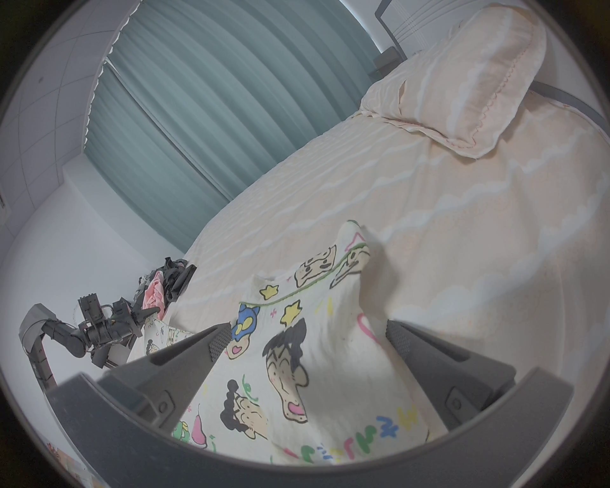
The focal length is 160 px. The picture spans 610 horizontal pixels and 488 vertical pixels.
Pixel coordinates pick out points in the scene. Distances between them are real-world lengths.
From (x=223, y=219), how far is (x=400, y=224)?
928mm

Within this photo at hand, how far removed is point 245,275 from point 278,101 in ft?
4.213

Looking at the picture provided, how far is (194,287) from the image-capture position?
0.393m

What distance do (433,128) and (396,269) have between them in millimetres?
230

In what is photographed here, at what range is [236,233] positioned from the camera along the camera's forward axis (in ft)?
1.507

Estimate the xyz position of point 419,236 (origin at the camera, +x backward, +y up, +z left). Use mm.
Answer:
(-108, 6, -86)

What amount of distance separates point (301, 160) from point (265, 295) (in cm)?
55.6

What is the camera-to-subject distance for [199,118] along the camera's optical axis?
1003mm

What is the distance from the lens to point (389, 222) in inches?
5.26

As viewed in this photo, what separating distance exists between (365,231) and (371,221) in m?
0.013

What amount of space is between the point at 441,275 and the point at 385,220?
2.79 inches

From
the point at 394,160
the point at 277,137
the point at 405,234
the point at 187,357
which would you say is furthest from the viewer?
the point at 277,137

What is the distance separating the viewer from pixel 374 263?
0.118 metres

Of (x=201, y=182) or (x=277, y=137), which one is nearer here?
(x=277, y=137)

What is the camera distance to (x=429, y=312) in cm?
7.4

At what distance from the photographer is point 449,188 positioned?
113mm

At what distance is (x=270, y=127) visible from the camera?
3.518ft

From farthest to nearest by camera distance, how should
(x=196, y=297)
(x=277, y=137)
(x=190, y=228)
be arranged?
1. (x=190, y=228)
2. (x=277, y=137)
3. (x=196, y=297)

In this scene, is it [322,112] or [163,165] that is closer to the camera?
[322,112]

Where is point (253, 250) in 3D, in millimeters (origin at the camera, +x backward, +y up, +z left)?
(-286, -10, 92)

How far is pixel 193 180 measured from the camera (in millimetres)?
1395

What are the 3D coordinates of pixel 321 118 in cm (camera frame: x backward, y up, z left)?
(-100.8, 91.7, -12.2)

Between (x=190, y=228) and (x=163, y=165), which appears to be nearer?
(x=163, y=165)
